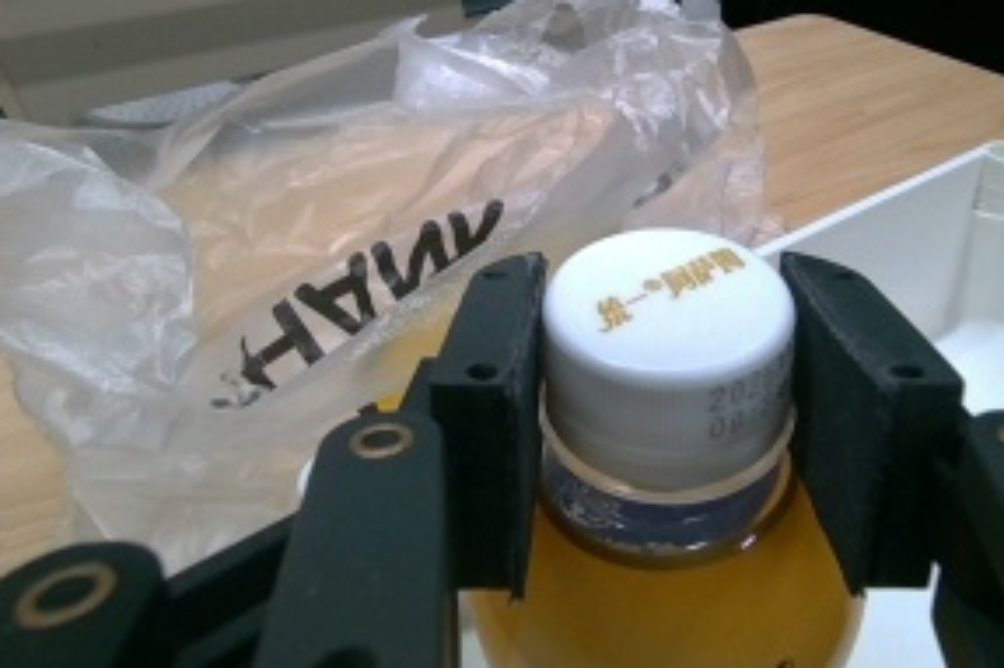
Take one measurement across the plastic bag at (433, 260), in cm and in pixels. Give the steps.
True size ~ 25.1 cm
Edges: (0, 351), (757, 193)
Apparent size = sqrt((757 - 0)**2 + (351 - 193)**2) = 773 px
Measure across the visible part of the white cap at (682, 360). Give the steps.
True size ~ 2.5 cm
Edges: (547, 360), (788, 360)
Apparent size = 788 - 547 = 241 px
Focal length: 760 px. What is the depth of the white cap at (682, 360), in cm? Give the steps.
Depth = focal length * true size / apparent size = 760 * 2.5 / 241 = 7.9 cm
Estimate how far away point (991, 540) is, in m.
0.061
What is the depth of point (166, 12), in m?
1.256
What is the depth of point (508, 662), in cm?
8.8
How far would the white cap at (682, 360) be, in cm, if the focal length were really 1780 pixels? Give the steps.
Depth = focal length * true size / apparent size = 1780 * 2.5 / 241 = 18.5 cm
